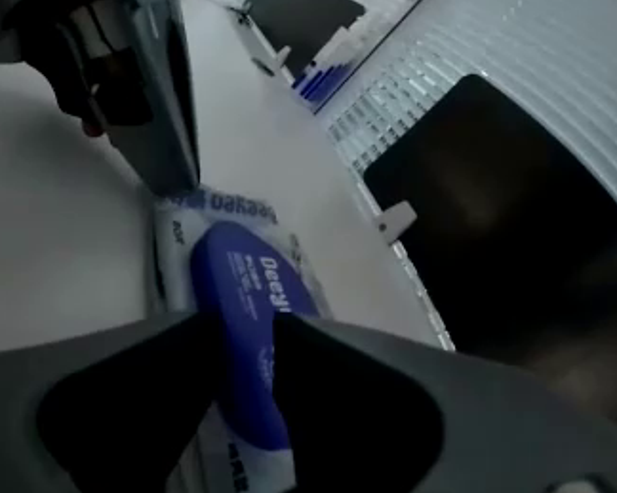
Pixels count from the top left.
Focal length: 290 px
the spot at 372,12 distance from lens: 449 mm
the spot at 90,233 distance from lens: 115 mm
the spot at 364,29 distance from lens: 458 mm
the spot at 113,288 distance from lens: 114 mm
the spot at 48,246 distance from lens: 97 mm
